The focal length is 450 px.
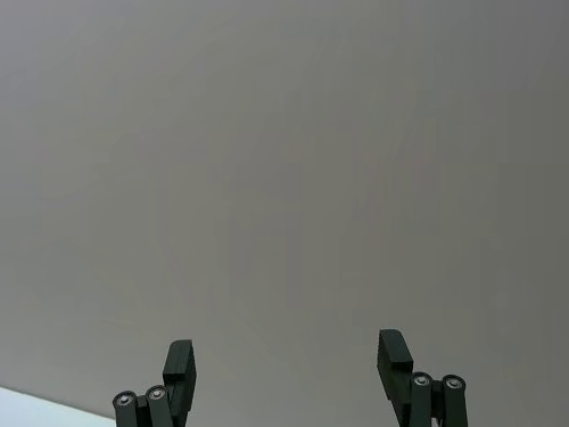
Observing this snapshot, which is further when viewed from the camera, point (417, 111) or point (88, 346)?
point (88, 346)

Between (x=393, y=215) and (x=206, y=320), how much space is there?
0.608ft

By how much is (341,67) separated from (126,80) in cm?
18.5

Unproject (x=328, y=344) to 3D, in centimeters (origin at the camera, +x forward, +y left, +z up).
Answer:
(34.8, -3.4, -10.2)

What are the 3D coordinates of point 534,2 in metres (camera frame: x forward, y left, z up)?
(0.261, -0.145, 0.122)

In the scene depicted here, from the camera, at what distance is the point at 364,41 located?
0.987ft

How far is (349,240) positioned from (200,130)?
14.6 cm

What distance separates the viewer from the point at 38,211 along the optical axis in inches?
17.19

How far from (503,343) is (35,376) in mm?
465

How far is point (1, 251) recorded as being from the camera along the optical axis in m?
0.46

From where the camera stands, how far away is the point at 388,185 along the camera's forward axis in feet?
1.02

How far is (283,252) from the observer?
0.35 metres

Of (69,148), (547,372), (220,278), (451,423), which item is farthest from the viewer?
(69,148)

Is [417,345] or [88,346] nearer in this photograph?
[417,345]

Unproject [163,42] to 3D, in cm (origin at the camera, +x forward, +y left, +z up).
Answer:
(35.6, 9.7, 13.7)

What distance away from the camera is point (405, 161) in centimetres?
30.4

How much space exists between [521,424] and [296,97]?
275 mm

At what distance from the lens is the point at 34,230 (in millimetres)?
442

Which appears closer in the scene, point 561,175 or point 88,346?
point 561,175

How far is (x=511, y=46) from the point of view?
27.0cm

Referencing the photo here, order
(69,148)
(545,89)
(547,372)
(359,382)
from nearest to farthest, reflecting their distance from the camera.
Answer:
1. (545,89)
2. (547,372)
3. (359,382)
4. (69,148)

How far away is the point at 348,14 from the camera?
11.87 inches

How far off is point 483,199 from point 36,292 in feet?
1.41
